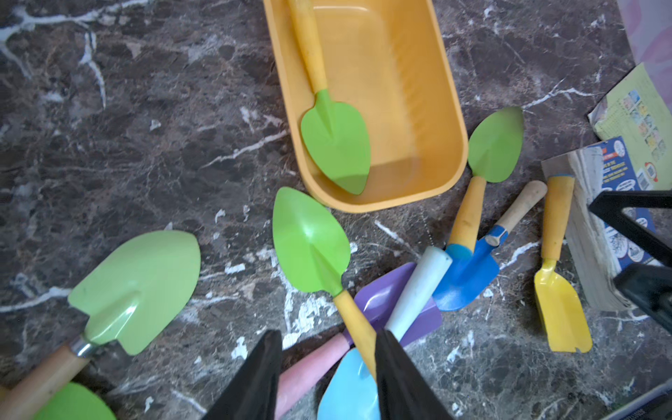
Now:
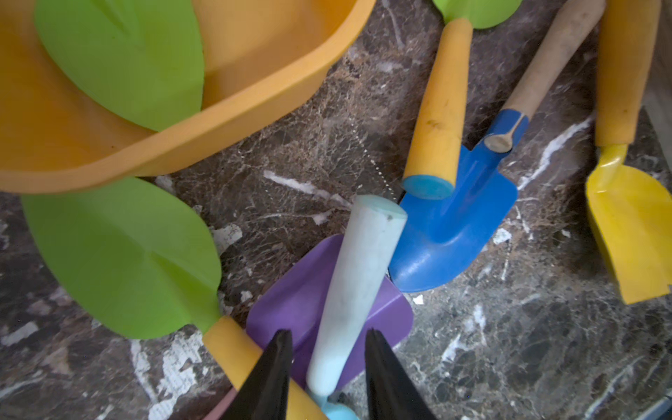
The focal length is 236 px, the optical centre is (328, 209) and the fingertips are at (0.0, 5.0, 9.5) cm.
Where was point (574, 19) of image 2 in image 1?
[533, 192]
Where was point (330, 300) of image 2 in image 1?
[405, 294]
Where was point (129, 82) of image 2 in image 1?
[334, 163]
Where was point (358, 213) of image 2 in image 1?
[431, 252]
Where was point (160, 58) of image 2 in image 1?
[349, 157]
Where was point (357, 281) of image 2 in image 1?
[425, 285]
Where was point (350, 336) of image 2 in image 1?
[412, 317]
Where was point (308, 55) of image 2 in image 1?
[434, 190]
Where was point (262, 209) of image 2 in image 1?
[370, 239]
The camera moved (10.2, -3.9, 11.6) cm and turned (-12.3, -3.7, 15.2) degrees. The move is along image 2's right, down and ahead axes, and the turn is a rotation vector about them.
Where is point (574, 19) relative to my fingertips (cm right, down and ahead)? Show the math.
In image 1: (533, 192)
Lens distortion: small, but non-square pixels can throw off triangulation
Depth by eye: about 14.4 cm
Right of the camera: about 15.1 cm
Down from the camera: about -10.9 cm
From the fingertips = (right, down, depth) - fingertips = (15.1, -10.9, 14.4) - (0.0, 5.0, 9.5) = (15.1, -15.9, 4.9) cm
If I closed now, would that point be between the fingertips? no
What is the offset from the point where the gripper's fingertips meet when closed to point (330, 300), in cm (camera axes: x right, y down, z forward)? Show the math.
In image 1: (405, 294)
Lens distortion: small
With the camera's turn undone = (405, 294) rotated by (12.3, 3.7, -15.2) degrees = (431, 218)
Parallax in x = 431 - 330 = 101 px
Pixels from centre = 431 - 328 = 103 px
Depth = (focal length * move right - pixels from centre * move ahead) / parallax = (236 * 10.2 - 103 * 11.6) / 101 = (2407.2 - 1194.8) / 101 = 1212.4 / 101 = 12.0 cm
Right of the camera: about 0.1 cm
Down from the camera: about 4.4 cm
From the fingertips = (right, down, depth) - fingertips = (0.1, 4.4, 12.0) - (0.0, 5.0, 9.5) = (0.1, -0.6, 2.5) cm
If I closed now, would that point be between the fingertips? no
